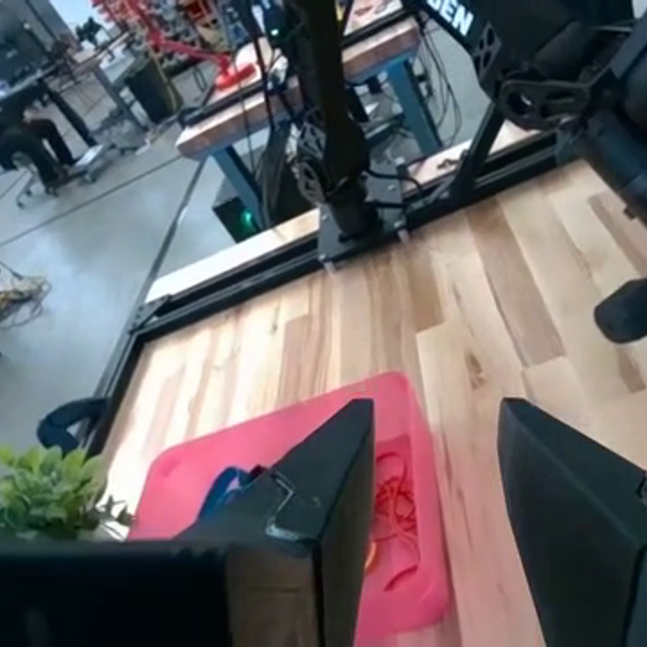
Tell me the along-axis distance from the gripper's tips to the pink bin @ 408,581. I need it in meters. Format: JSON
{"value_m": 0.227}
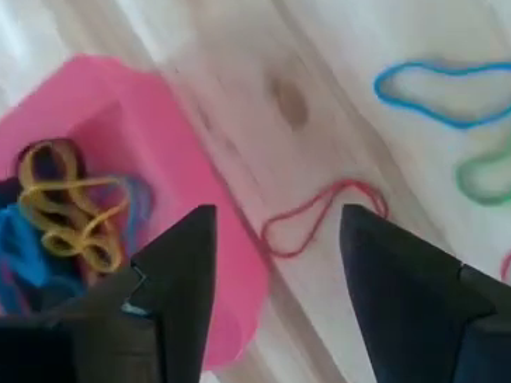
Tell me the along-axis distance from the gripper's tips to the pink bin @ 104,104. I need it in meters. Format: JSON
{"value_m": 0.214}
